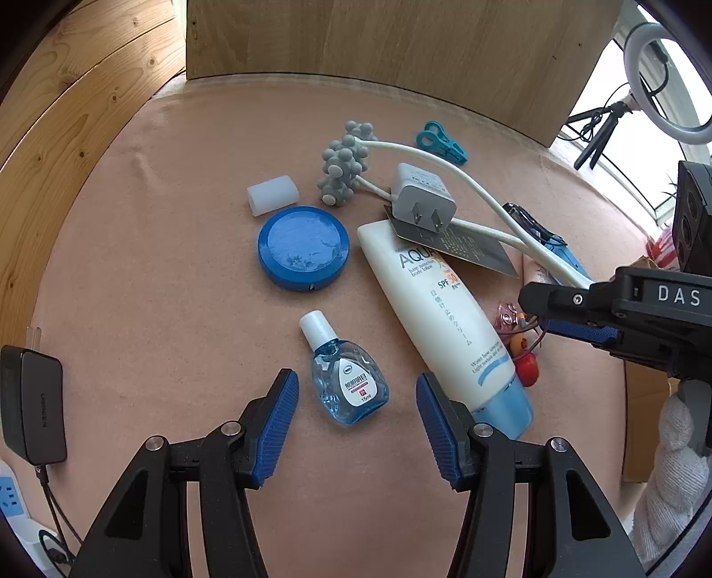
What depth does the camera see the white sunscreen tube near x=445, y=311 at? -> In this image, the depth of the white sunscreen tube near x=445, y=311 is roughly 129 millimeters.
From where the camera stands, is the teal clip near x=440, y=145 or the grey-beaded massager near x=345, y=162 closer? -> Out of the teal clip near x=440, y=145 and the grey-beaded massager near x=345, y=162, closest to the camera is the grey-beaded massager.
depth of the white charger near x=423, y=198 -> The distance from the camera to the white charger near x=423, y=198 is 145 millimeters.
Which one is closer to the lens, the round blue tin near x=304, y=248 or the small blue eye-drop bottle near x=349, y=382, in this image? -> Between the small blue eye-drop bottle near x=349, y=382 and the round blue tin near x=304, y=248, the nearer to the camera turns out to be the small blue eye-drop bottle.
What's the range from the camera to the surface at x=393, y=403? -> From the lens, the surface at x=393, y=403 is about 135 millimeters away.
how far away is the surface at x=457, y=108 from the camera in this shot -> The depth at the surface at x=457, y=108 is 278 millimeters.
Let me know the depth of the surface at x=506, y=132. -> The picture puts the surface at x=506, y=132 at a depth of 291 millimeters.
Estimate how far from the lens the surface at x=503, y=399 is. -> Along the camera's viewing axis, the surface at x=503, y=399 is 116 millimeters out.
